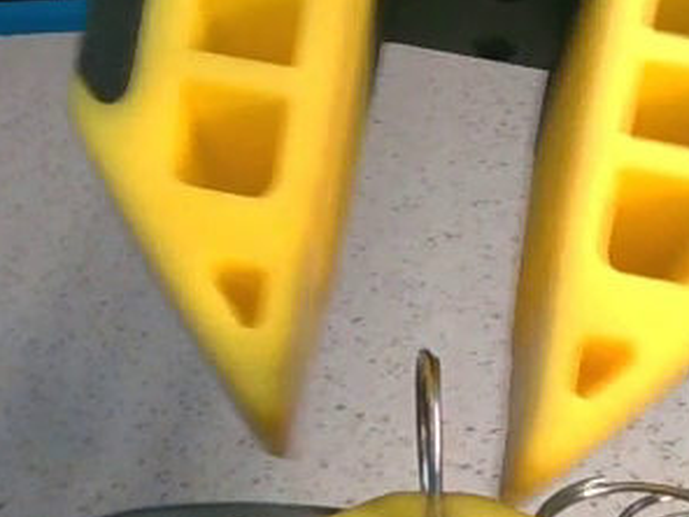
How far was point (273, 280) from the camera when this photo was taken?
85 mm

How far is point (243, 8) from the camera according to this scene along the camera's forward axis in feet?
0.296

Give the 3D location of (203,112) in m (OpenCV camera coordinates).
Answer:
(-0.014, -0.014, 0.090)

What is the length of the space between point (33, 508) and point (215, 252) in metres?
0.335

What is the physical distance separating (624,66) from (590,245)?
18 mm

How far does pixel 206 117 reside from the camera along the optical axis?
9.1cm

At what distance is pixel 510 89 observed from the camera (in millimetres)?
554

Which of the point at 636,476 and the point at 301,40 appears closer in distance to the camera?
the point at 301,40

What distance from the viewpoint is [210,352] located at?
0.087m

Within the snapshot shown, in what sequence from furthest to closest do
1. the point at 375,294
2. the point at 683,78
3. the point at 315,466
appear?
the point at 375,294 > the point at 315,466 > the point at 683,78

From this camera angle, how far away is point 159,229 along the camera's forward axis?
0.086 metres

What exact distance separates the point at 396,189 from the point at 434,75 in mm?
115

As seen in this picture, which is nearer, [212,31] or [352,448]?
[212,31]

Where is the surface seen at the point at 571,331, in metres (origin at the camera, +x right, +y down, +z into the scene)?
(0.021, 0.007, 0.083)

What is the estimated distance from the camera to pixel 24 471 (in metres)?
0.398

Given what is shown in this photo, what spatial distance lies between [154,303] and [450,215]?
0.515 feet

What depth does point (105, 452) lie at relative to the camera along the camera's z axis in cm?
39.9

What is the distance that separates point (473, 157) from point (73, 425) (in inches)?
9.93

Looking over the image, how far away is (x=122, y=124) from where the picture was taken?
0.286ft

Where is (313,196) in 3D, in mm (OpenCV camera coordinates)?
(-3, -6, 86)

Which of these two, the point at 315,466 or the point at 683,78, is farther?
the point at 315,466

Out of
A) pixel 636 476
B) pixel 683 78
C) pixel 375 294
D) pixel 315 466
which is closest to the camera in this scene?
pixel 683 78
